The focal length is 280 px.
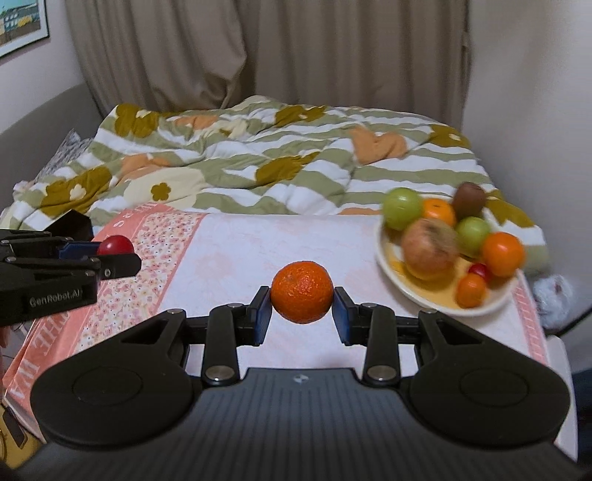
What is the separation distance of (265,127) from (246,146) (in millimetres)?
236

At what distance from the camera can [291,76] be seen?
4.233ft

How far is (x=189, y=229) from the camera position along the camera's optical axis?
0.401 meters

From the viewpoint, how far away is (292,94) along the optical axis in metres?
1.360

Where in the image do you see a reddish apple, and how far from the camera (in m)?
(429,245), 0.266 m

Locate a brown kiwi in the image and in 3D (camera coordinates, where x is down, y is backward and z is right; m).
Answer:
(468,199), at (-0.040, -0.318, 0.226)

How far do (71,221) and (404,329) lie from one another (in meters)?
0.902

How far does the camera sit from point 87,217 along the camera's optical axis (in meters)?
0.722

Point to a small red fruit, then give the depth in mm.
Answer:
[480,269], 277 mm

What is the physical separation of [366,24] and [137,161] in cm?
116.9

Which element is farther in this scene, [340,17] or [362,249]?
[340,17]

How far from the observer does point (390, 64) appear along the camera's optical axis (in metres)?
1.153

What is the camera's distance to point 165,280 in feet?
1.087

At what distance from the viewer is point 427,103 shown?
127.6cm

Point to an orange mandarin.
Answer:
(302, 291)

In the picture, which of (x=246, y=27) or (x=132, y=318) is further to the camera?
(x=246, y=27)

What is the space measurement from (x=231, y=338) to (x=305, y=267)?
68 millimetres

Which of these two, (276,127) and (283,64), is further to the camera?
(283,64)

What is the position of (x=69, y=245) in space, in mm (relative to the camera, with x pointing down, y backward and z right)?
(12, -158, -178)

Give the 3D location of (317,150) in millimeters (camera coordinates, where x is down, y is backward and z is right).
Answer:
(-267, -900, 60)

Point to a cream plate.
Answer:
[418,293]

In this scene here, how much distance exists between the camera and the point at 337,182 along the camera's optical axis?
746mm
